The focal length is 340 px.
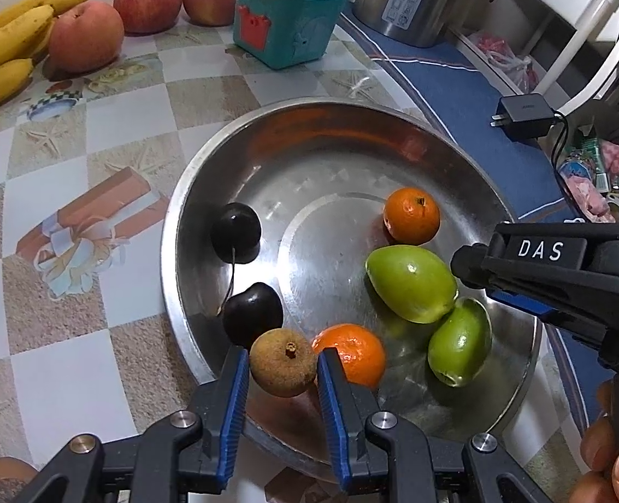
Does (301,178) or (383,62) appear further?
(383,62)

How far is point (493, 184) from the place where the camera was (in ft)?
0.728

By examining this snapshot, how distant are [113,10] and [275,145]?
0.204 meters

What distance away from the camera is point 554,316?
5.34 inches

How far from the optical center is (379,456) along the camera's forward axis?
6.6 centimetres

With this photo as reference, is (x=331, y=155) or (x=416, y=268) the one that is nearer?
(x=416, y=268)

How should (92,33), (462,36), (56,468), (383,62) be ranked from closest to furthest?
(56,468), (92,33), (383,62), (462,36)

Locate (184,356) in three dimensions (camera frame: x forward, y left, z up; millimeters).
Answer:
(124, 50, -42)

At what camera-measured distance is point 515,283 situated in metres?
0.129

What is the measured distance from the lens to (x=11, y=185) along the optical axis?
159 mm

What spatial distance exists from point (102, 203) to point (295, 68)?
0.686 ft

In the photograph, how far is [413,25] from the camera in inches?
13.86

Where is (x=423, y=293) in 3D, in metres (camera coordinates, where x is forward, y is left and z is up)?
(0.165, -0.059, -0.021)

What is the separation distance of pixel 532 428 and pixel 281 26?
362 millimetres

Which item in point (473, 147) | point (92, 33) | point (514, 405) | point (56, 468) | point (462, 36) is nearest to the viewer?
point (56, 468)

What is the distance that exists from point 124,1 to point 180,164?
0.213 m

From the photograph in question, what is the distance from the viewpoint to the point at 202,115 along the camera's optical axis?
22.1cm

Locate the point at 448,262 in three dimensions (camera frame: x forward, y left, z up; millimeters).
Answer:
(220, -97, -7)

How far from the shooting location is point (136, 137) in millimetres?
200

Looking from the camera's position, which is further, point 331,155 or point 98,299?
point 331,155

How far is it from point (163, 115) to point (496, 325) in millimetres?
276

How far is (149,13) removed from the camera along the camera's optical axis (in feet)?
0.781

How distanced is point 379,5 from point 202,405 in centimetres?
46.3
